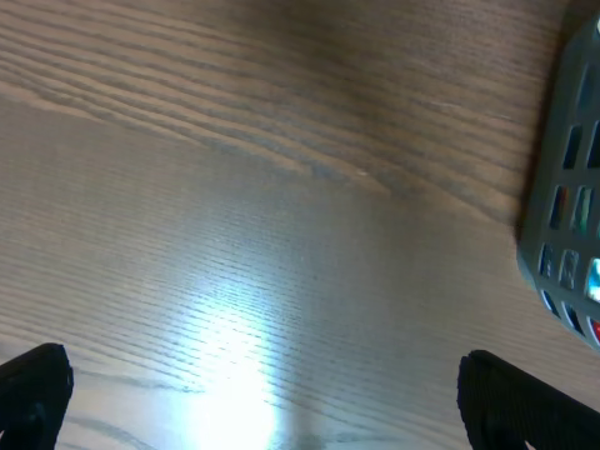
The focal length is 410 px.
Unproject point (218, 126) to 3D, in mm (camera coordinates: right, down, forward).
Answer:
(-59, -70, 286)

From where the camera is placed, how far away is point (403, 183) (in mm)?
300

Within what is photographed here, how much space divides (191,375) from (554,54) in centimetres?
35.1

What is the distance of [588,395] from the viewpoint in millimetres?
331

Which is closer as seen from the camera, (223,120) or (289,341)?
(223,120)

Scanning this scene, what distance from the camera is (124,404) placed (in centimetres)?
31.0

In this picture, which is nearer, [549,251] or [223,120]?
[549,251]

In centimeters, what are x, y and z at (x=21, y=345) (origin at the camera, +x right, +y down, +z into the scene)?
(-21.9, 9.5, 29.9)

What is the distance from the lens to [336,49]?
28.5 cm

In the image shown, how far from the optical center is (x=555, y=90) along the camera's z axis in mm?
289

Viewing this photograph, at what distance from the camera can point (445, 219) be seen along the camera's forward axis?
0.305 m

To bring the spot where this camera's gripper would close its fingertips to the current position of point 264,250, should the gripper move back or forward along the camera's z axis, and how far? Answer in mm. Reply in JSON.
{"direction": "forward", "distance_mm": 205}

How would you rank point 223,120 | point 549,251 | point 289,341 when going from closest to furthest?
point 549,251
point 223,120
point 289,341

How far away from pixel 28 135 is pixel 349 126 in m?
0.233

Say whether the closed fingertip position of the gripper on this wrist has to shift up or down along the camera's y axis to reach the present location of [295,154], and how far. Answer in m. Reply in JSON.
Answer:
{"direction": "up", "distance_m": 0.084}

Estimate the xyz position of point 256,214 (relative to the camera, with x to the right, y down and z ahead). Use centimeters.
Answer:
(-3.2, -0.8, 29.6)

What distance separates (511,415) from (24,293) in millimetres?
331

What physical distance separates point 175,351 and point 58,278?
10.6 centimetres

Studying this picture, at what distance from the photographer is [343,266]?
0.305 meters

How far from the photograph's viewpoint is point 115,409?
1.018 feet

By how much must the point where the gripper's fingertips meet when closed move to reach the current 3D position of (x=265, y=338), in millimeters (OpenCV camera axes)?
(-17, 53, 215)

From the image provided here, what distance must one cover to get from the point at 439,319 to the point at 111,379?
258 millimetres

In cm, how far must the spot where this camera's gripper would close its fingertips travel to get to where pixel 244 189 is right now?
21.0

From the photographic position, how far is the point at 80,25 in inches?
10.66

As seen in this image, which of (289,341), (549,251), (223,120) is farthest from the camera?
(289,341)

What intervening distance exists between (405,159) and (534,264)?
107 millimetres
